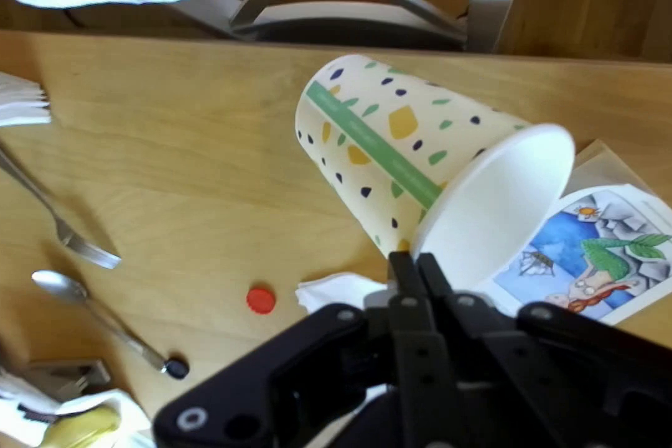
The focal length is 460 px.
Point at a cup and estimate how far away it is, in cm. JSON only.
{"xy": [447, 175], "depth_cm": 15.3}
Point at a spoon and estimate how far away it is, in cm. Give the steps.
Location: (54, 282)
Edge pixels: (39, 270), (186, 374)
Size in the image = √((186 − 39)² + (374 − 270)²) = 180 px
Actual size ≈ 21.5 cm
Depth = focal length × actual size ÷ size in the image = 460 × 21.5 ÷ 180 = 54.9 cm
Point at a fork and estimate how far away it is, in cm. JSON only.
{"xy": [101, 257], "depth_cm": 52.7}
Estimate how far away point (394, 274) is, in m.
0.152
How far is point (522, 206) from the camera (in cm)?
20.4
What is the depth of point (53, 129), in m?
0.470
